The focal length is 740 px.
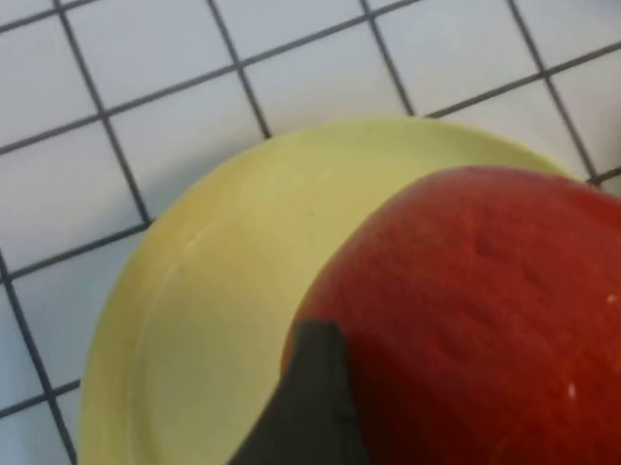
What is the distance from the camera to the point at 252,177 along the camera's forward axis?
23.8 centimetres

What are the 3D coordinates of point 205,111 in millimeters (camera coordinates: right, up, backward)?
(-36, 42, -256)

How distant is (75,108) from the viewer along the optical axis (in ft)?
0.830

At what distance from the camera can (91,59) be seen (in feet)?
0.839

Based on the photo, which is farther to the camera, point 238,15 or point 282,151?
point 238,15

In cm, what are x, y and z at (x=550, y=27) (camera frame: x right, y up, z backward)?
(8.6, 7.3, -27.3)

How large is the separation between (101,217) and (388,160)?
0.098 meters

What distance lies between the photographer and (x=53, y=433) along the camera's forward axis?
0.238m

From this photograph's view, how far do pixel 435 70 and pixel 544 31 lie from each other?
1.69 inches

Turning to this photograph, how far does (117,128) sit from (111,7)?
0.143ft

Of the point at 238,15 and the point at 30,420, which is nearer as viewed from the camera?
the point at 30,420

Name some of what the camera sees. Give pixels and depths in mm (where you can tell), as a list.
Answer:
- yellow plate (204, 311): 243 mm
- apple (498, 311)

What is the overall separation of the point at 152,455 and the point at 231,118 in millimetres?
115

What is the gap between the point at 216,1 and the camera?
26.2cm

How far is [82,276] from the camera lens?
0.245 meters

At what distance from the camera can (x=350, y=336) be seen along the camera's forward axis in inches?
3.97

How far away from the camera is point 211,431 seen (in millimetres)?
238

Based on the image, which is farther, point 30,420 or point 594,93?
point 594,93
